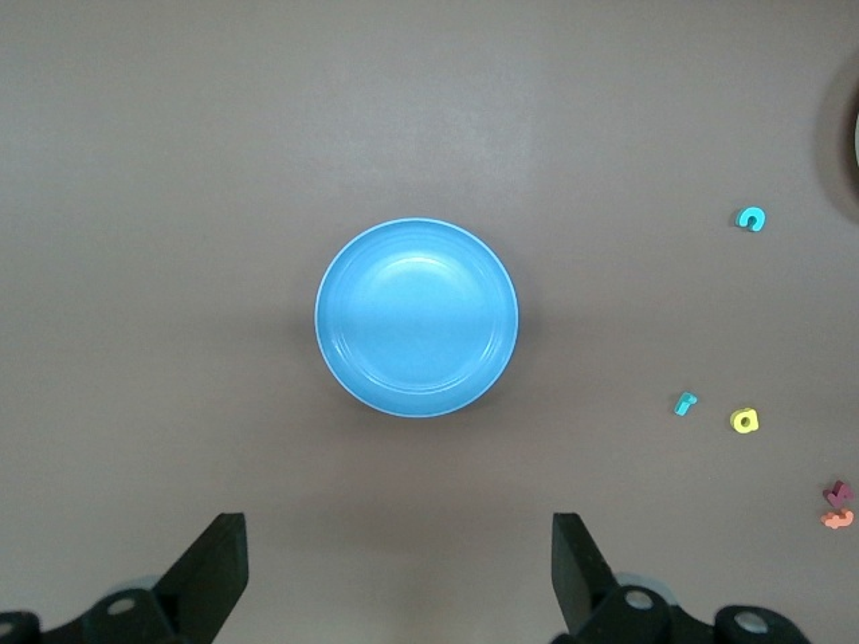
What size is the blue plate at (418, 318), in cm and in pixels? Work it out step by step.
True size ≈ 20.0 cm
Edge pixels: (314, 318), (518, 318)
Size in pixels = 518 - 314 = 204 px
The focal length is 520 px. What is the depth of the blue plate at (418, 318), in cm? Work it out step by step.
Distance from the camera = focal length * true size / size in pixels = 520 * 20.0 / 204 = 51.0 cm
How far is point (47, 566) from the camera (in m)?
0.589
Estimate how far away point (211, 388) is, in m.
0.546
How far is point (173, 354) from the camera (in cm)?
53.8
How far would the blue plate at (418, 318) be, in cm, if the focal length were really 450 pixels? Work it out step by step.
Distance from the camera = focal length * true size / size in pixels = 450 * 20.0 / 204 = 44.1 cm
